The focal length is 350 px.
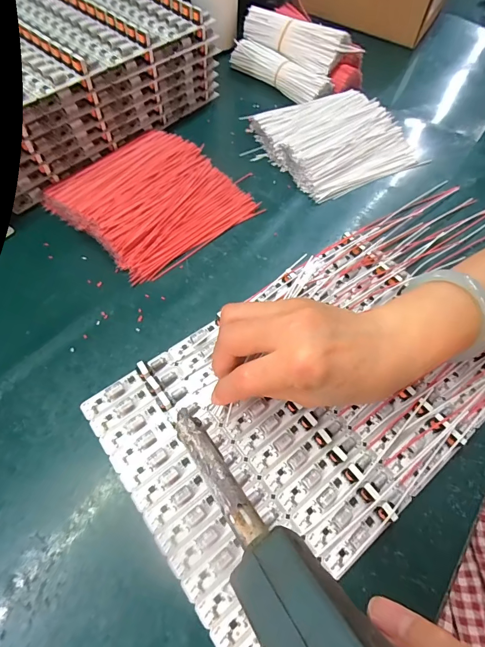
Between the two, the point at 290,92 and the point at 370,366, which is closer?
the point at 370,366

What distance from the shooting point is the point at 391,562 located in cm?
22.3

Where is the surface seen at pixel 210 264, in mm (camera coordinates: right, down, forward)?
(-30, -56, 332)

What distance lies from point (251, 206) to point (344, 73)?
0.809ft

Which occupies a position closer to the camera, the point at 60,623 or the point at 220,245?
the point at 60,623

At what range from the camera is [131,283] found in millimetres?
313

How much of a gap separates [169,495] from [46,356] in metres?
0.143

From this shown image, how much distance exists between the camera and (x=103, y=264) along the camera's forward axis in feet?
1.055

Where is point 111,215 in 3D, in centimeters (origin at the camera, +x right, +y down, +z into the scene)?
(-11.8, -9.7, 31.8)

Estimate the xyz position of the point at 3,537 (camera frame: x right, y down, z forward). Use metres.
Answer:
(-0.149, 0.133, 0.220)

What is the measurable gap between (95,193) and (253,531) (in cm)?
31.4

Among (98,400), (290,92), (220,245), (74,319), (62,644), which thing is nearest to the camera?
(62,644)

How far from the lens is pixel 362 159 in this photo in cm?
40.0

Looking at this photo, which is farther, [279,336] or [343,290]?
[343,290]

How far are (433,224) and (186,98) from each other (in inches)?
12.66

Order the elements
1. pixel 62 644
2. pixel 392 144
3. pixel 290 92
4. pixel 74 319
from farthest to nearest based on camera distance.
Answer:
pixel 290 92 → pixel 392 144 → pixel 74 319 → pixel 62 644

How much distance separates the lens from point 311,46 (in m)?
0.440

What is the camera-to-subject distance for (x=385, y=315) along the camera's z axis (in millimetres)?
235

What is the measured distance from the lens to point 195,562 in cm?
21.9

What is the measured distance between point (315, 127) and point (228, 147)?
0.333ft

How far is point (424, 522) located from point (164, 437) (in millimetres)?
186

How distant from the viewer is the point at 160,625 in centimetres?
20.4

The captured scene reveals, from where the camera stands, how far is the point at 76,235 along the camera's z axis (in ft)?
1.094
